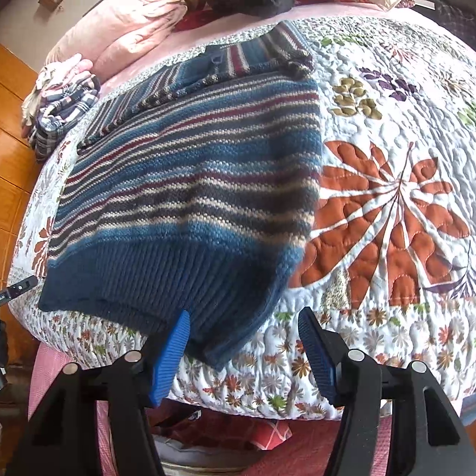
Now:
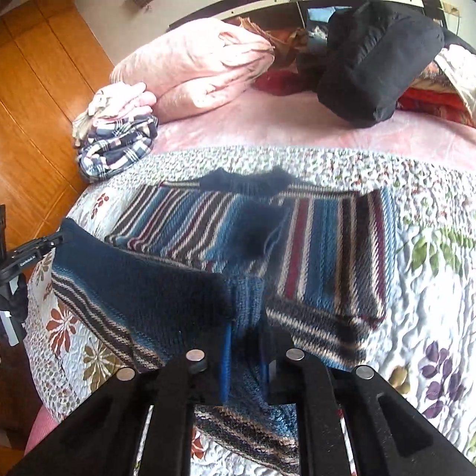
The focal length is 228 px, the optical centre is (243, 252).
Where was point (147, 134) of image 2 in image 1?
[92, 86]
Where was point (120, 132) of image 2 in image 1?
[68, 93]
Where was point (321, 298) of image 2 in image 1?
[261, 63]
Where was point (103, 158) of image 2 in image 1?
[58, 116]
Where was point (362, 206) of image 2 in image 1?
[273, 31]
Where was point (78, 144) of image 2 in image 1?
[29, 123]
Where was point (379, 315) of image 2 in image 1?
[306, 54]
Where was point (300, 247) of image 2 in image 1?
[237, 58]
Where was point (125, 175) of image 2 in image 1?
[80, 123]
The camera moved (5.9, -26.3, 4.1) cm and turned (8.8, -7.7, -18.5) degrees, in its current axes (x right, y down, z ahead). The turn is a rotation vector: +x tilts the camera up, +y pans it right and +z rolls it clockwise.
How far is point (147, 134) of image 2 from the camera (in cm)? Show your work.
Same point in image 1: (92, 86)
Lens distortion: too large to triangulate
Depth by eye ≈ 67.5 cm
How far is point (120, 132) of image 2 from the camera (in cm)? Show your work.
Same point in image 1: (68, 93)
Lens distortion: too large to triangulate
Depth by eye ≈ 62.7 cm
